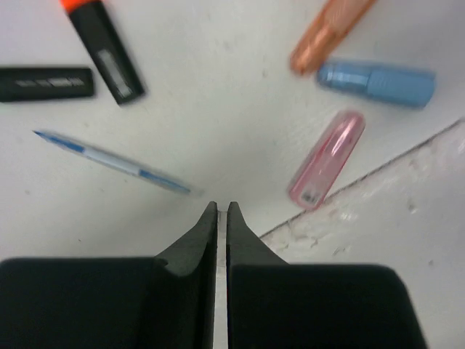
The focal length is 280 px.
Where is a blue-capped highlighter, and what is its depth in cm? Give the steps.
Position in the image: (391, 83)
Edge pixels: (318, 74), (433, 90)
Size in the image = √((433 - 318)² + (90 - 74)²) = 116 px
Physical size ≈ 8.8 cm
Distance = focal length × physical size / size in the image = 280 × 8.8 / 116 = 21.2 cm
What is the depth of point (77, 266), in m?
0.035
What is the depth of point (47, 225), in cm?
26.6
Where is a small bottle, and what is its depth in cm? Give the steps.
Position in the image: (312, 182)
Edge pixels: (299, 205), (353, 111)
Size in the image = √((353 - 299)² + (205 - 111)²) = 108 px
Physical size ≈ 9.1 cm
Distance = focal length × physical size / size in the image = 280 × 9.1 / 108 = 23.6 cm
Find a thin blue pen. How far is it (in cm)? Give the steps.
Position in the image: (97, 155)
Edge pixels: (33, 131), (191, 190)
Size in the image = √((191 - 33)² + (190 - 131)²) = 169 px
Physical size ≈ 14.8 cm
Distance = focal length × physical size / size in the image = 280 × 14.8 / 169 = 24.5 cm
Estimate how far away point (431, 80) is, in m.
0.215
